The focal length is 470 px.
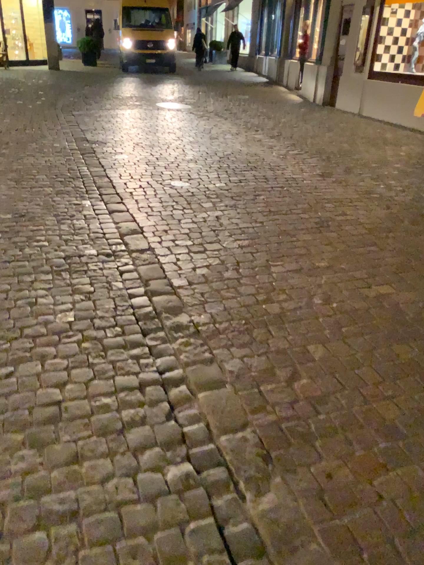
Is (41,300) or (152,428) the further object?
(41,300)

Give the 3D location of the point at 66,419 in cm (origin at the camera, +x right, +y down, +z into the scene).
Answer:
(-53, 53, 172)

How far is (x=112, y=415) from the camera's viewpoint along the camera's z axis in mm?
1758

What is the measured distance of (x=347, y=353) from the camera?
2.18m

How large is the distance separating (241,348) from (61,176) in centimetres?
315

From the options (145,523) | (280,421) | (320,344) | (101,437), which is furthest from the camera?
(320,344)

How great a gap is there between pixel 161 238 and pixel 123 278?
652mm

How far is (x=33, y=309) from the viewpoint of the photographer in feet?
7.81

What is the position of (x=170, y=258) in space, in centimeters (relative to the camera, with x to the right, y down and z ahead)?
(-27, -12, 303)

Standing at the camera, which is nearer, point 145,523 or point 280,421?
point 145,523

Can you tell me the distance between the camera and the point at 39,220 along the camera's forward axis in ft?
11.5

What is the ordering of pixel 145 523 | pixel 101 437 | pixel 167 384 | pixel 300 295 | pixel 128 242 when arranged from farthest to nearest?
1. pixel 128 242
2. pixel 300 295
3. pixel 167 384
4. pixel 101 437
5. pixel 145 523

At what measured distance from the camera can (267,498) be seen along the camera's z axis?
148 centimetres

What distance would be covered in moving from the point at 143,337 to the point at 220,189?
251 centimetres

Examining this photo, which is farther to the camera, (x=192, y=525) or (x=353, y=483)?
(x=353, y=483)

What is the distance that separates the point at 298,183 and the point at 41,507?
4021mm

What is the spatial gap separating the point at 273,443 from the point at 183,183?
3.31 meters

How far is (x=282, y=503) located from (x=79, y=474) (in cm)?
65

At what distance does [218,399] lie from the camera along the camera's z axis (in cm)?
187

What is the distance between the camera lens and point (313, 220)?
3795 mm

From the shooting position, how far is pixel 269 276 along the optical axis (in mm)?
2852

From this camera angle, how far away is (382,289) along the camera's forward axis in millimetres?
2750

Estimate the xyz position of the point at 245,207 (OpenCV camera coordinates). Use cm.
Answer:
(29, -59, 402)
